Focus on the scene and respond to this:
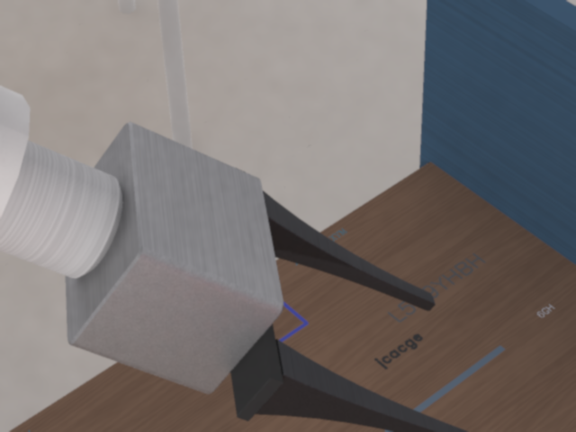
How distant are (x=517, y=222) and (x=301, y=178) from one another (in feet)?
3.639

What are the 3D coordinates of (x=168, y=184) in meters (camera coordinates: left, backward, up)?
(0.045, -0.580, 0.012)

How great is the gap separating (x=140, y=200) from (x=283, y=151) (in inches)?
67.70

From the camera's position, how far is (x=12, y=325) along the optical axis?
2047 mm

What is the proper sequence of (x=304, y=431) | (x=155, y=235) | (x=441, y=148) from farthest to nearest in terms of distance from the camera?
(x=441, y=148) → (x=304, y=431) → (x=155, y=235)

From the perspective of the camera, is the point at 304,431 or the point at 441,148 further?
the point at 441,148

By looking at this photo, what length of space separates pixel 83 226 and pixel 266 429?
0.477m

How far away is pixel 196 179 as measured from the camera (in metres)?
0.595

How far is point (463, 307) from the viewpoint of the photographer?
1.081 meters

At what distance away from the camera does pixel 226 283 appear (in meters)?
0.558

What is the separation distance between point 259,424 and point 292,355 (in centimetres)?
44.3

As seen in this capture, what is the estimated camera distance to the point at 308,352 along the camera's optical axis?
3.464 feet

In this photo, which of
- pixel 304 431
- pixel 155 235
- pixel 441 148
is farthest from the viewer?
pixel 441 148

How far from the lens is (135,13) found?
2.531 meters

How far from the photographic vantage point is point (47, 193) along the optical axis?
1.806 ft

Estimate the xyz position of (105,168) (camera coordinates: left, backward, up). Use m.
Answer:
(0.072, -0.600, 0.019)

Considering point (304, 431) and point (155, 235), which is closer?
point (155, 235)

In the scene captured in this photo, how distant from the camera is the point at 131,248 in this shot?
54.8cm

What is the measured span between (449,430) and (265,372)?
9.8cm

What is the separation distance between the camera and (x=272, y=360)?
1.860ft

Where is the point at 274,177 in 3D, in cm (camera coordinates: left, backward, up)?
(1.9, -223.8, 5.6)
